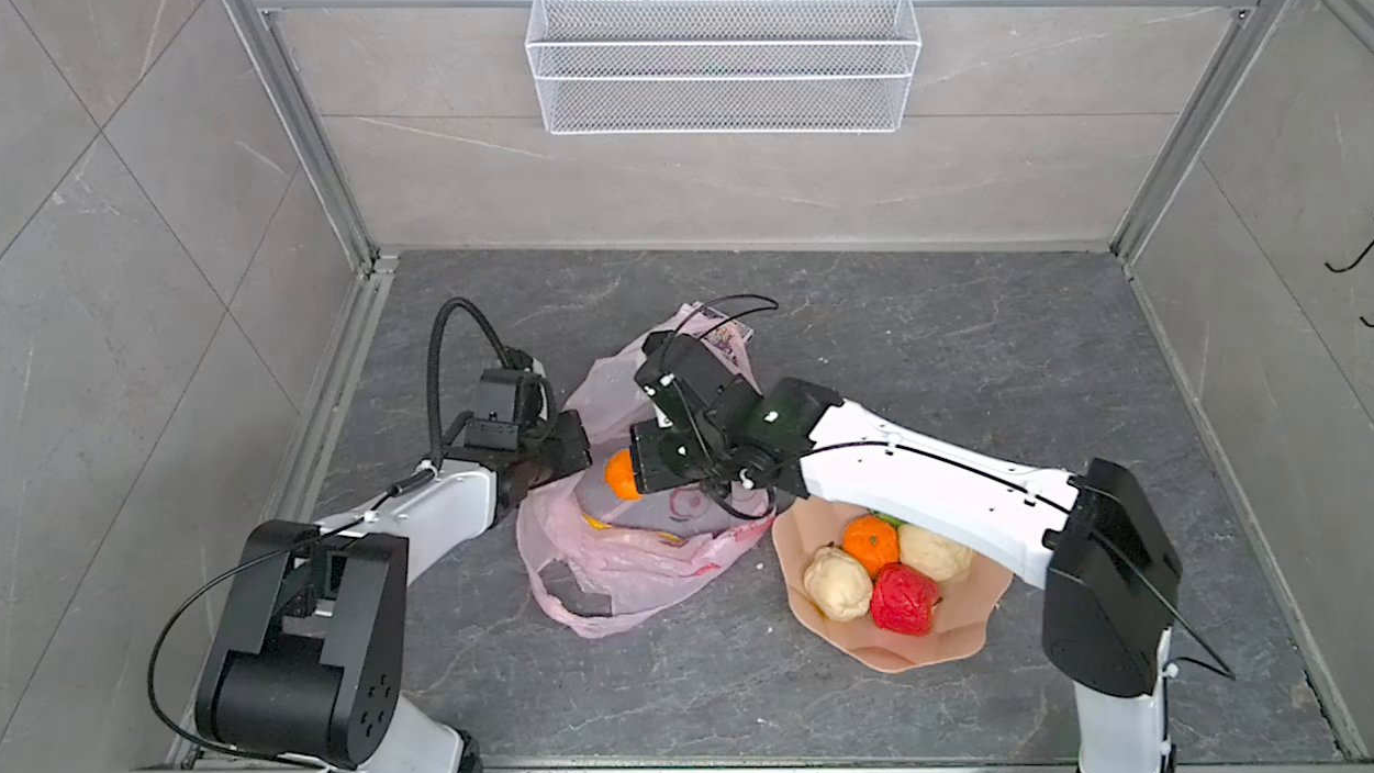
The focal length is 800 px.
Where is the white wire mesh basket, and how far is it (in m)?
(646, 38), 0.938 m
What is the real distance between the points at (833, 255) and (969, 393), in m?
0.303
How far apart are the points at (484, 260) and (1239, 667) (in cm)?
107.8
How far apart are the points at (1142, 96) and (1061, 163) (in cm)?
13.4
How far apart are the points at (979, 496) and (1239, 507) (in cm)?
71.7
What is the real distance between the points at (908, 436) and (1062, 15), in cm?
68.1
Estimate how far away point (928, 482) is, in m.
0.533
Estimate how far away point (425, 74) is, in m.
1.039
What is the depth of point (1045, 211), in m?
1.220
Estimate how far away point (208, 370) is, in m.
0.886
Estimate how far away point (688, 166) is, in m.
1.157
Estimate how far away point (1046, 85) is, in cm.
105.6
